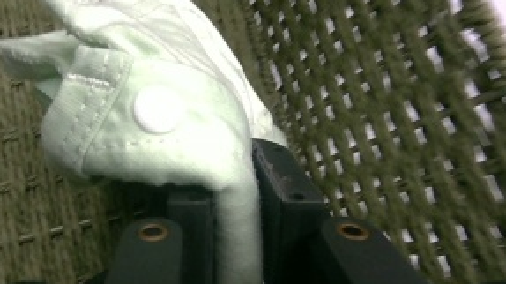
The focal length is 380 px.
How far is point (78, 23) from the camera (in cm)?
8.4
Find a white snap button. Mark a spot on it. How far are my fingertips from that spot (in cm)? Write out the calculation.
Where the fingertips would meet: at (230, 170), depth ~ 11.4 cm
White snap button: at (159, 104), depth ~ 8.3 cm
Forward = object depth - fingertip depth = 8.3 - 11.4 = -3.1 cm
Right of the fingertips ~ -1.8 cm
Down from the fingertips ~ -1.6 cm
Distance = sqrt(forward**2 + right**2 + down**2) = sqrt((-3.1)**2 + (-1.8)**2 + (-1.6)**2) = 3.9 cm
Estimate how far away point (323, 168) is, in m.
0.197
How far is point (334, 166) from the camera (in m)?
0.189
